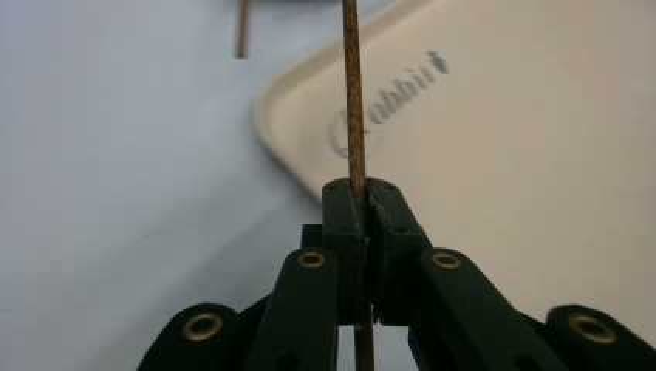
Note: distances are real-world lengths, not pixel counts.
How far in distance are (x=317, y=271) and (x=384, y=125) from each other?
14.0cm

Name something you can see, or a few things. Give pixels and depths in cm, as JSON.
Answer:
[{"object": "thin brown wooden chopstick", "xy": [353, 93], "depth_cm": 11.2}]

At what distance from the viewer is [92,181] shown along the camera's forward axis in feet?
0.553

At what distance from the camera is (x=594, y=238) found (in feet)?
0.556

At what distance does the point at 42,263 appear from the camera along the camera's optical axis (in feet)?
0.492

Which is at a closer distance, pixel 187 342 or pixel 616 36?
pixel 187 342

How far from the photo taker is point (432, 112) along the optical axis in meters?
0.199

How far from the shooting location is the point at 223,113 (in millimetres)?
192

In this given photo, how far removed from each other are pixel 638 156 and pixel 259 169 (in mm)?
218

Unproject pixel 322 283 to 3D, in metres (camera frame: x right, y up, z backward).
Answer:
(-0.001, -0.019, -0.063)

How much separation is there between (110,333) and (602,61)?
0.327m

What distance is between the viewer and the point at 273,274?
154mm

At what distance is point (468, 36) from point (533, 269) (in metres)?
0.160

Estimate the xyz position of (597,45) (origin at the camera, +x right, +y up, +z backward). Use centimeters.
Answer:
(19.1, 9.8, -23.3)

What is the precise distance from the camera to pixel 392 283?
0.250ft

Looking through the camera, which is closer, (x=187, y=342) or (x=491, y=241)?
(x=187, y=342)

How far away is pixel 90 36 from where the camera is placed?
0.695 ft

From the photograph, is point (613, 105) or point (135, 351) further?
point (613, 105)
